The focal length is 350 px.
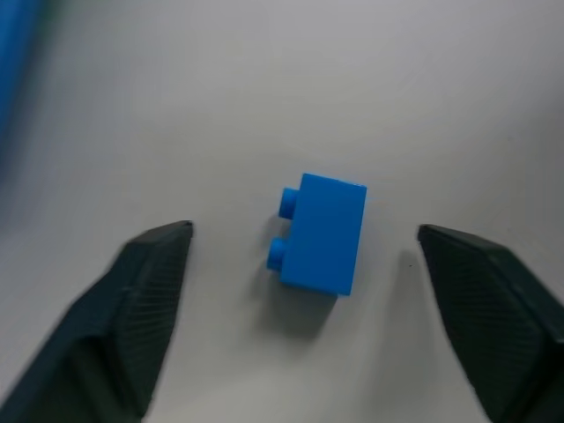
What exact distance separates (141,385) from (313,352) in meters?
0.05

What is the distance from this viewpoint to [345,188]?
97mm

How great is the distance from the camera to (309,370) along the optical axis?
102 mm

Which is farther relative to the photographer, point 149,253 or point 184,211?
point 184,211

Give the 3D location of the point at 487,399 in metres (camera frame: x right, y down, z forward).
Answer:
(0.042, 0.038, 0.069)

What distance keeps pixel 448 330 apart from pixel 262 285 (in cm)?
5.3

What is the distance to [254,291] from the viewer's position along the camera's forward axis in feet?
0.35

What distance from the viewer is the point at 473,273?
74mm

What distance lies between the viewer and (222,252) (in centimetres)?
11.1

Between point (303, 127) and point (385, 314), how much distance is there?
0.220 feet

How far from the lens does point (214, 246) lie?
0.11 meters

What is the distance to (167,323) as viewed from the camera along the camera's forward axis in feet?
0.27

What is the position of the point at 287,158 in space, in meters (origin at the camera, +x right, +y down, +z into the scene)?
(0.002, -0.019, 0.118)

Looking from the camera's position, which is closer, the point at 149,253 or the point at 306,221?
the point at 149,253

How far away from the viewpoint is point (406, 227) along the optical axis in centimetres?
11.2

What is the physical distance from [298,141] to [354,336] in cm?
6.6

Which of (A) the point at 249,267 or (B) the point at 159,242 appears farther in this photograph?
(A) the point at 249,267

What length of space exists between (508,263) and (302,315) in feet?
0.19

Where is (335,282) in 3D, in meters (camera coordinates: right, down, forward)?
(0.014, 0.018, 0.093)

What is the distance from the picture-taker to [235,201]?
4.55 inches

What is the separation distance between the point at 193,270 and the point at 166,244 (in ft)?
0.10
